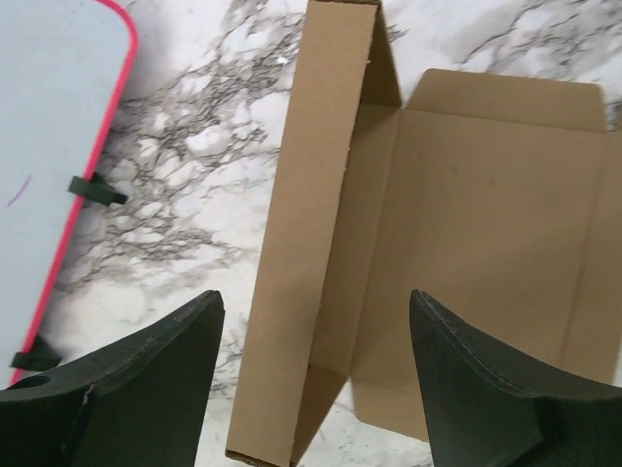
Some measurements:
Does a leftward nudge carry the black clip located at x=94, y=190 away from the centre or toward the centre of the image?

Away from the centre.

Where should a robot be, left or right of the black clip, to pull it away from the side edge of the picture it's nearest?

Right.

